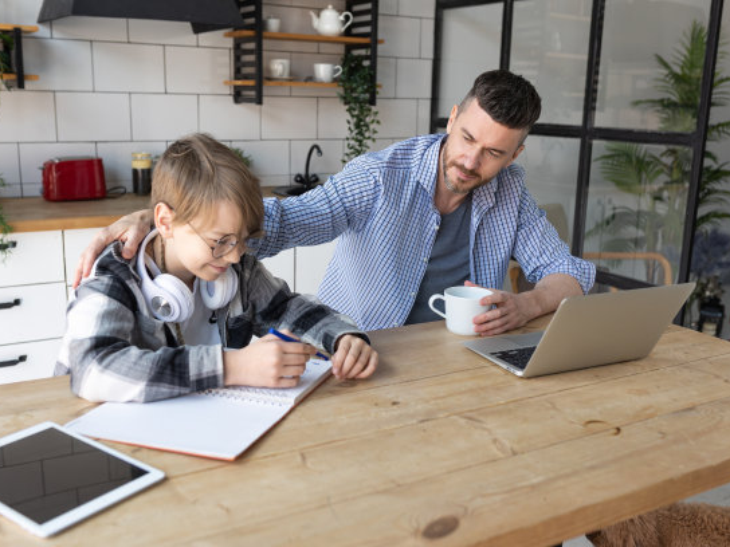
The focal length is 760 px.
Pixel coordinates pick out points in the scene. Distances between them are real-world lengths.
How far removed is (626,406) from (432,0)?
10.3 feet

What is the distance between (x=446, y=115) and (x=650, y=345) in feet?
8.86

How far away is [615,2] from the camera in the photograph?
2.92 metres

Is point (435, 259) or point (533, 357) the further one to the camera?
point (435, 259)

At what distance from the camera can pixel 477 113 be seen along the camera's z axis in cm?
181

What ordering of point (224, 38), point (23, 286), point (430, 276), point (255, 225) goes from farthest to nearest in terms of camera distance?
point (224, 38) > point (23, 286) > point (430, 276) > point (255, 225)

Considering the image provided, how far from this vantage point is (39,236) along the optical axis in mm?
2666

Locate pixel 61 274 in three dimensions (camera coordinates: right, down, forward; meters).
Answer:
(-1.09, 0.00, 2.73)

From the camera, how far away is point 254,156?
142 inches

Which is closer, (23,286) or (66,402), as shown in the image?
(66,402)

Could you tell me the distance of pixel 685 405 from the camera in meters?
1.22

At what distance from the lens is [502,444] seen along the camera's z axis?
1.04 meters

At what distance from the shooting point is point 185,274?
138cm

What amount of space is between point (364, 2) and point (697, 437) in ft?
9.54

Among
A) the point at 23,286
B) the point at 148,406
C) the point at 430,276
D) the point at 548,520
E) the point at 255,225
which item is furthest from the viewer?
the point at 23,286

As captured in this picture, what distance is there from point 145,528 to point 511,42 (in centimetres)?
314

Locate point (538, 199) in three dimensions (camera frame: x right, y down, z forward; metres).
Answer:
(0.77, -0.33, 3.41)

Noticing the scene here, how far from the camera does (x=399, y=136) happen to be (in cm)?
399

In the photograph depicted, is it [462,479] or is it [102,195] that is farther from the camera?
[102,195]

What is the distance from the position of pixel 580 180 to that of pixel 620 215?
226 mm

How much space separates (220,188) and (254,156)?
242 cm

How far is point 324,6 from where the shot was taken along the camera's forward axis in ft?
11.9

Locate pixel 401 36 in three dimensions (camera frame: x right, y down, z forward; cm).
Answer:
(19, -120, 387)
